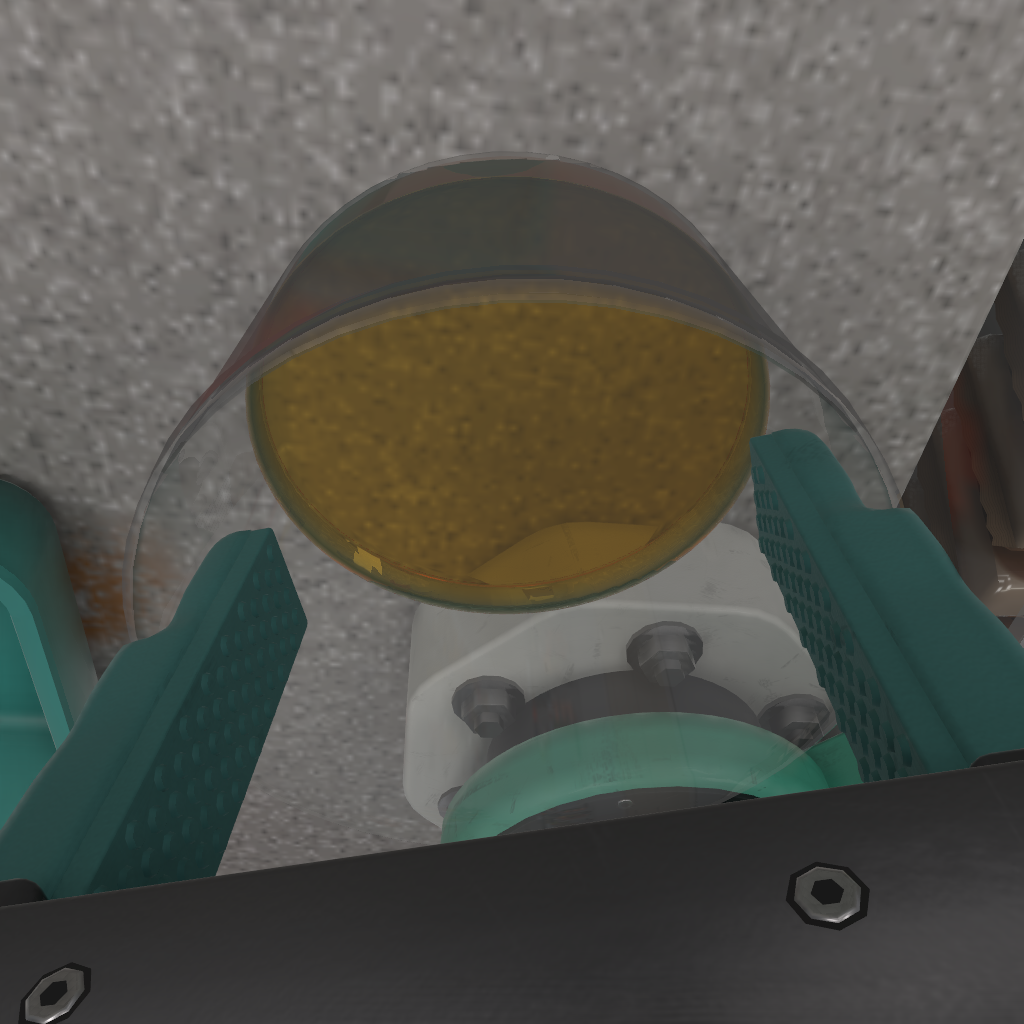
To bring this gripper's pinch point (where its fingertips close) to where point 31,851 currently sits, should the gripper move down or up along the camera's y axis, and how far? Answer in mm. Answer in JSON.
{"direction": "down", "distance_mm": 30}

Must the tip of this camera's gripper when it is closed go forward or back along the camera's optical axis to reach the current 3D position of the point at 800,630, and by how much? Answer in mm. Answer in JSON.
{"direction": "back", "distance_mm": 28}

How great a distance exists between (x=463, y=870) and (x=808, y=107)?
238 mm

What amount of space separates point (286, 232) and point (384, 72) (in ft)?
0.172

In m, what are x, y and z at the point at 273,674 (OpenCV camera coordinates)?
(-0.036, 0.025, 0.140)

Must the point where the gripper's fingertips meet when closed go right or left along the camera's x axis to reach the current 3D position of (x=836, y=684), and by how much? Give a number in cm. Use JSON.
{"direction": "right", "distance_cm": 3.7}

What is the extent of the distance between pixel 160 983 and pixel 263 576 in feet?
0.284

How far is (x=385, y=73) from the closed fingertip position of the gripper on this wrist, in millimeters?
146

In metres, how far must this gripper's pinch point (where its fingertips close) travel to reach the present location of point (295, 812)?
0.341

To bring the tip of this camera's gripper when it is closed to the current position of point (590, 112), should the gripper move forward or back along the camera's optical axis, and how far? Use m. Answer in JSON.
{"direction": "forward", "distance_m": 0.091}

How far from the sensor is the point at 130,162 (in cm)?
24.8

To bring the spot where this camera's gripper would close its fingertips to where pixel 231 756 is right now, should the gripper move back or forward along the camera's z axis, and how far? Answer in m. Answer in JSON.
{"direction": "back", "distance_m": 0.030}

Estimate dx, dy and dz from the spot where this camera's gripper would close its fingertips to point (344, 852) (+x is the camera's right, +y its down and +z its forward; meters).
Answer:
(-0.086, 0.169, 0.316)

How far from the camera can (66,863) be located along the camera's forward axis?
9.1 cm

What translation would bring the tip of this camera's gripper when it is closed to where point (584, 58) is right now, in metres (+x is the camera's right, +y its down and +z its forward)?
(0.018, -0.119, 0.083)

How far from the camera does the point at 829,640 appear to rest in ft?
0.356

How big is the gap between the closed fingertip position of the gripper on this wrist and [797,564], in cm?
5.0

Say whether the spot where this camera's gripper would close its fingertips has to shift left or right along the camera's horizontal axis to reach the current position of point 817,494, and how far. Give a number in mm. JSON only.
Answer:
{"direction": "right", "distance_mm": 40}

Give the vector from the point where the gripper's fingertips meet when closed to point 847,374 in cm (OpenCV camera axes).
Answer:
(10.7, -4.8, 14.5)

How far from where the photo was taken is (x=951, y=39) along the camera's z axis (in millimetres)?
235
